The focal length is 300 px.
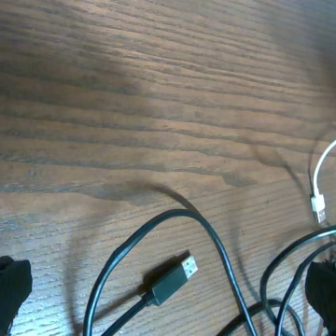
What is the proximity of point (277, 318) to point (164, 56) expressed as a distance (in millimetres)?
225

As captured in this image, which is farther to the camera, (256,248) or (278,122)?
(278,122)

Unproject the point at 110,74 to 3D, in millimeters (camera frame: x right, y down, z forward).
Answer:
(-35, -58, 186)

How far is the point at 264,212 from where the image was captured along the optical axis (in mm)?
258

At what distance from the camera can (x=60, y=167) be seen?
0.166 m

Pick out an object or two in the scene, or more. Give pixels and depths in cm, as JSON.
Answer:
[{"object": "black USB plug", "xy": [173, 278], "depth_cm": 19.2}]

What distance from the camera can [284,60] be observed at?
0.944ft

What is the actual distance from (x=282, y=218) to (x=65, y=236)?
19.0cm

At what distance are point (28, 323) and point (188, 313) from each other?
0.338 ft

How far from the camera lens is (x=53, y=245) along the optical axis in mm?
162

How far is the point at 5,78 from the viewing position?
0.154 metres

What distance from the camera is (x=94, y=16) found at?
0.598ft

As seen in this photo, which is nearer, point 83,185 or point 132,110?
point 83,185

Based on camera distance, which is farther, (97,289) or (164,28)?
(164,28)

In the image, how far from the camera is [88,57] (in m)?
0.179

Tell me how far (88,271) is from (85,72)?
11.5cm

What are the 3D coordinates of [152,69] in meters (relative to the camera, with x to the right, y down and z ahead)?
(-0.010, -0.066, 0.203)

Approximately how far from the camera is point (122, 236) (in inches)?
7.26
